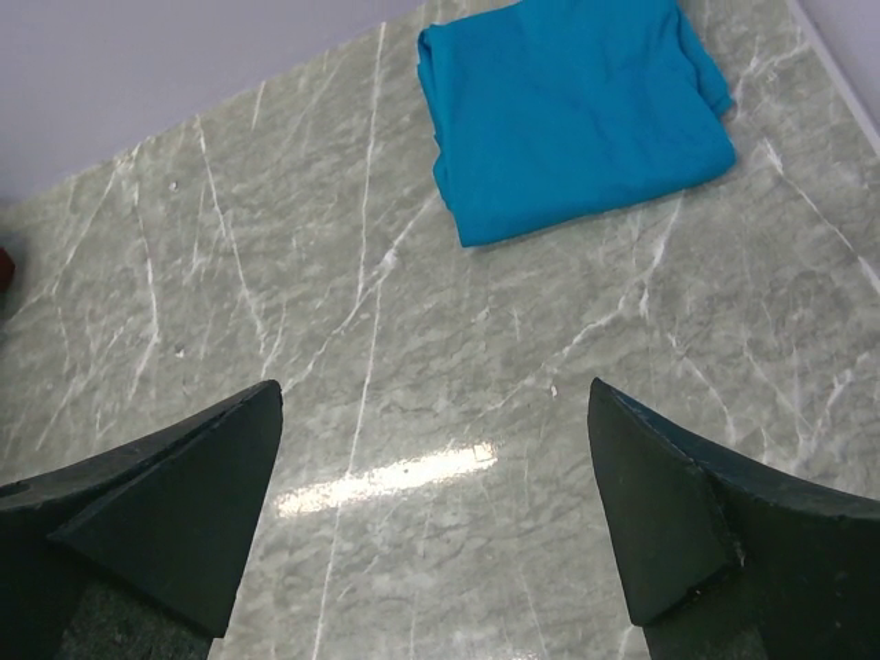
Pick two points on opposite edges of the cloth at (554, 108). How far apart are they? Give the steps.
True size ≈ 21.8 cm
Endpoints: (436, 141), (714, 64)
Size in pixels = √((714 - 436)² + (141 - 64)²) = 288 px
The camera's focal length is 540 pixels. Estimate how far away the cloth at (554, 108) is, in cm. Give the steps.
Depth = focal length × true size / size in pixels = 540 × 21.8 / 288 = 40.9 cm
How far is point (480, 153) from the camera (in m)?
0.426
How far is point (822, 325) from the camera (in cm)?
35.2
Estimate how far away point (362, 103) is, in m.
0.539
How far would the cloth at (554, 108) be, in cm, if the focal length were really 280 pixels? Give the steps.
Depth = focal length × true size / size in pixels = 280 × 21.8 / 288 = 21.2 cm
